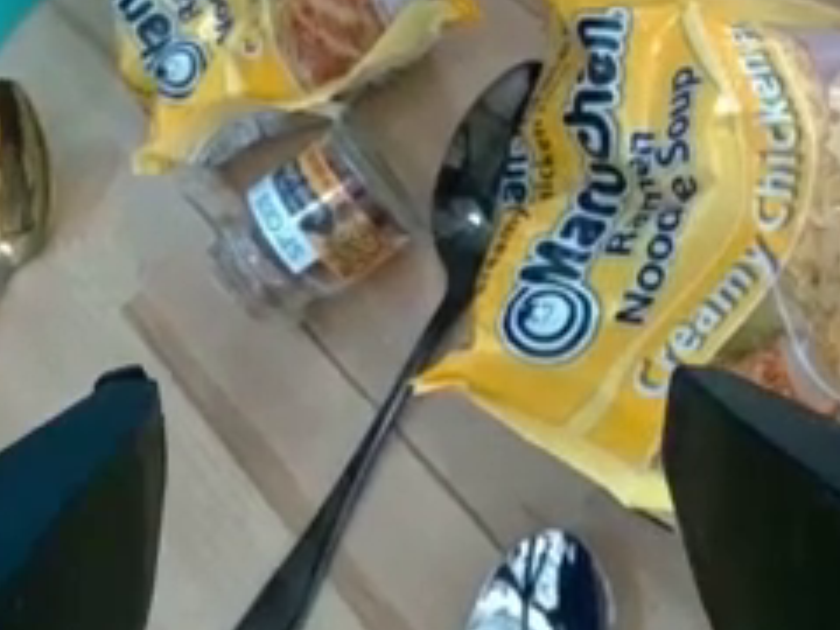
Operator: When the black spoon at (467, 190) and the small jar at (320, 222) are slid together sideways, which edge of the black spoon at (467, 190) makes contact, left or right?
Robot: left
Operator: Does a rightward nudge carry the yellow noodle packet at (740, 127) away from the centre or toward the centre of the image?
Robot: away from the centre
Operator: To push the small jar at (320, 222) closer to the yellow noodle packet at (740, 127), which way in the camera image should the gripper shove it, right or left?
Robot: right
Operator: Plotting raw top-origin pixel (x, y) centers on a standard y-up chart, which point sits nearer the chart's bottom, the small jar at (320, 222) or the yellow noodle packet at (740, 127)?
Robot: the yellow noodle packet
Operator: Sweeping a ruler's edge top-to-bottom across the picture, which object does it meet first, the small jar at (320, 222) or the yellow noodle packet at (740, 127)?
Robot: the yellow noodle packet
